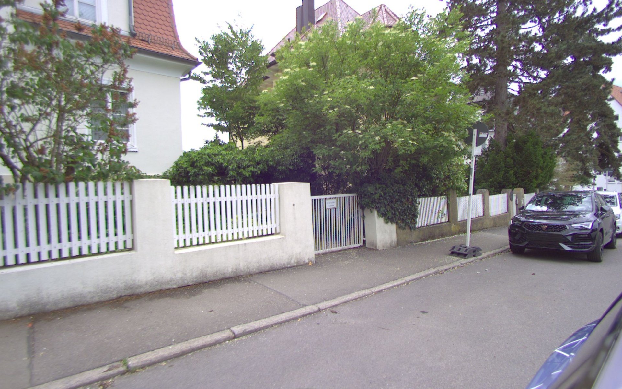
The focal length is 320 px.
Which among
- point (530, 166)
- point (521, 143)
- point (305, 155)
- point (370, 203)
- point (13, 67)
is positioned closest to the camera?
point (13, 67)

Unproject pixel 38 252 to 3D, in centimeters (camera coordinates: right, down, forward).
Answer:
(-330, 73, 395)

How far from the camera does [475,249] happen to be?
7691 millimetres

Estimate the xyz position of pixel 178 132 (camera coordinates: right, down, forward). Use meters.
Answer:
(-4.33, -1.88, 10.83)

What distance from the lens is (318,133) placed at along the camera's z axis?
27.1 feet

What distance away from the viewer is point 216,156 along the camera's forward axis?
346 inches

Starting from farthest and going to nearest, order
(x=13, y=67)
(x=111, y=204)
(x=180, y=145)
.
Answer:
1. (x=180, y=145)
2. (x=111, y=204)
3. (x=13, y=67)

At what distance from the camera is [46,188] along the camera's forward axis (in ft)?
13.5

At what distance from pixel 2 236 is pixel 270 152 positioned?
6012 millimetres

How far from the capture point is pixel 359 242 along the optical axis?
847 cm

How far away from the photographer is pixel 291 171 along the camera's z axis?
9609mm

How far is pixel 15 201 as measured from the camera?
3.84m

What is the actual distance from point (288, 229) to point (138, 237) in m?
2.67

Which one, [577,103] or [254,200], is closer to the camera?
[254,200]

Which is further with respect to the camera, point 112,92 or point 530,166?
point 530,166

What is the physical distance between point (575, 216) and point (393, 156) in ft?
14.0

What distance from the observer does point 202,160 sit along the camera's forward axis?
896cm

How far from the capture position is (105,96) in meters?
5.50

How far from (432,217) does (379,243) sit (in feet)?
9.58

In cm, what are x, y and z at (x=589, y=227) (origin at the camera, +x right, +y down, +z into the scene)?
(629, 78, 715)

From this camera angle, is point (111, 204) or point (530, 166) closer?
point (111, 204)

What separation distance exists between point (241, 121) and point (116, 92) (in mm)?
9428

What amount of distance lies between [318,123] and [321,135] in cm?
60
